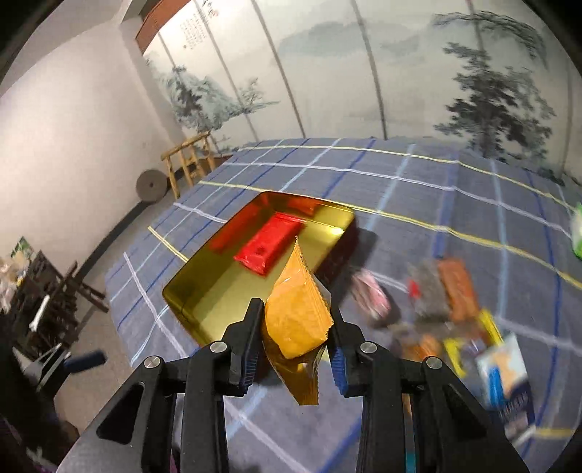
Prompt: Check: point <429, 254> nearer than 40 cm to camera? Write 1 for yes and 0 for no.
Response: 1

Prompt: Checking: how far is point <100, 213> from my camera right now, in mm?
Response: approximately 2147 mm

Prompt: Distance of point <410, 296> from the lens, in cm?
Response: approximately 21 cm

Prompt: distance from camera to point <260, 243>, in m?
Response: approximately 0.33 m

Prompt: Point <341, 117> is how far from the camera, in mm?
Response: approximately 1002 mm

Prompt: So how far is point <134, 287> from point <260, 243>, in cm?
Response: approximately 31 cm

